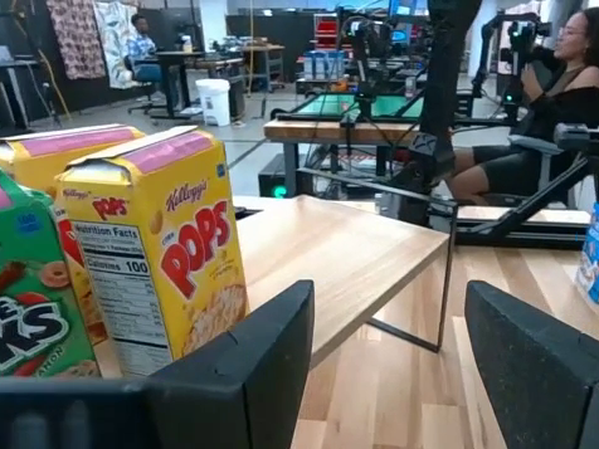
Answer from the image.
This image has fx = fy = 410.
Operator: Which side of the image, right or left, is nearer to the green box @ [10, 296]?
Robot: left
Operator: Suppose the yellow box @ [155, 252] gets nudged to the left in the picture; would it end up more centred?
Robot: no
